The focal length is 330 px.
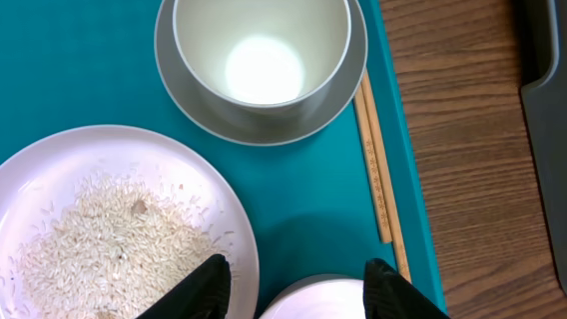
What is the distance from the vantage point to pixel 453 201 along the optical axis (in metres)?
0.232

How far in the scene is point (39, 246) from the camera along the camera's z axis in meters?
0.218

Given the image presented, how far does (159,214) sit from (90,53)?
0.397 feet

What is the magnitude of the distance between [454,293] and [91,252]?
25.3 cm

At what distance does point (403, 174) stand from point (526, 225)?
0.107 m

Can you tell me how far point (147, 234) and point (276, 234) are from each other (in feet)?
0.278

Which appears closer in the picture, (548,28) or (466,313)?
(548,28)

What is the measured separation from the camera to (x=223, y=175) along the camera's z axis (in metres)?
0.227

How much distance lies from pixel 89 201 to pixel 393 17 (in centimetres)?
24.9

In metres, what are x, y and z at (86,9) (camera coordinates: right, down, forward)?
(-0.137, -0.104, 0.229)

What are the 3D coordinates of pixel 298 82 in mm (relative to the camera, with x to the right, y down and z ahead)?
(11, -53, 222)

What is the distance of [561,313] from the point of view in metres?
0.231

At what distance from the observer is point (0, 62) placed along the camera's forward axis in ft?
0.744

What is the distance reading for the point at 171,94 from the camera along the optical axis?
7.03 inches

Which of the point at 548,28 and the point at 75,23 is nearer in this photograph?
the point at 548,28

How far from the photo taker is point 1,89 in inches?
8.90

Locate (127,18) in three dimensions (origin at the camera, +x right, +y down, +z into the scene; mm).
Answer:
(-109, -98, 229)

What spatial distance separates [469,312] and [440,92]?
16.3cm

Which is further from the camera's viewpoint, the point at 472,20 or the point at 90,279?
the point at 472,20

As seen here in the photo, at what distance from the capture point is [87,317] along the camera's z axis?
0.217 meters

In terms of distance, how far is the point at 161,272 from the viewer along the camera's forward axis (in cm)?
21.6
